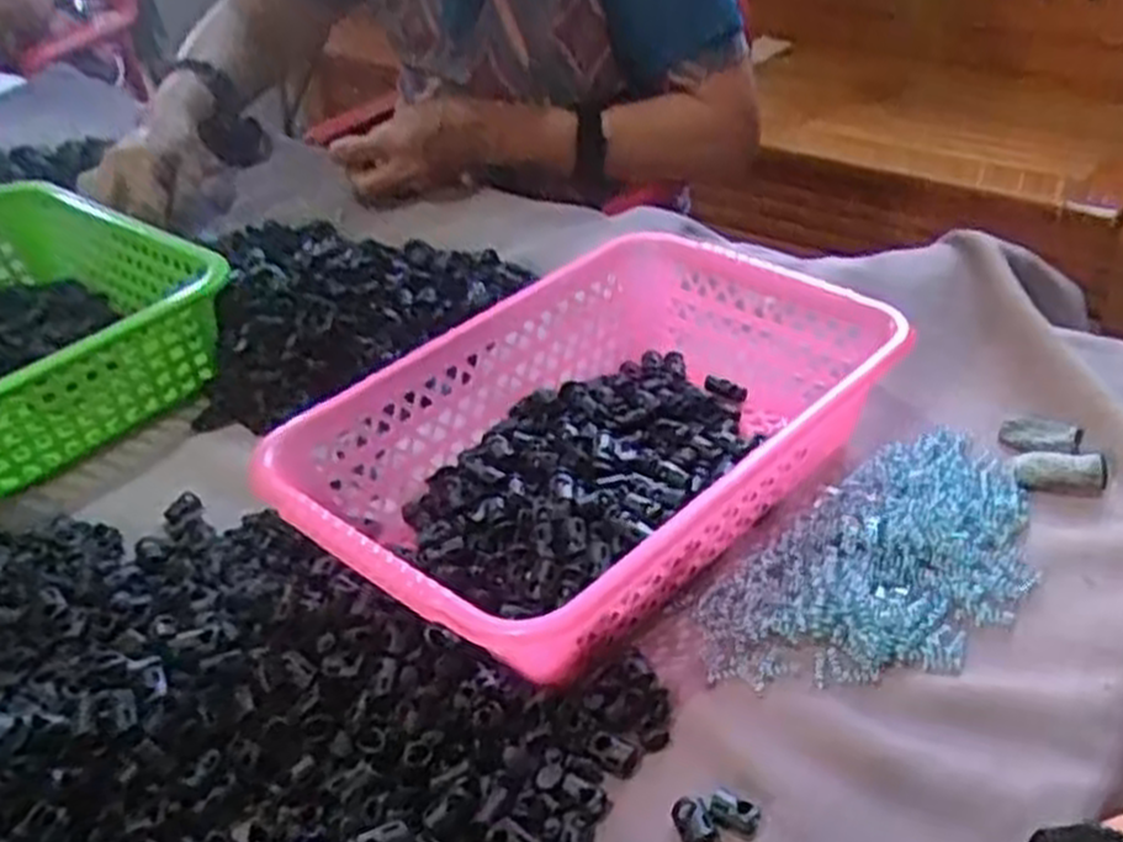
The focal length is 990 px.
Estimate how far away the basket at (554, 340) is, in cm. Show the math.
Endpoints: (252, 483), (911, 332)
Physical span ~ 36.8 cm
Span in the image = sqrt((911 - 252)**2 + (483 - 332)**2) = 676 px
Distance from the camera = focal length * physical span / span in the image = 990 * 36.8 / 676 = 53.9 cm
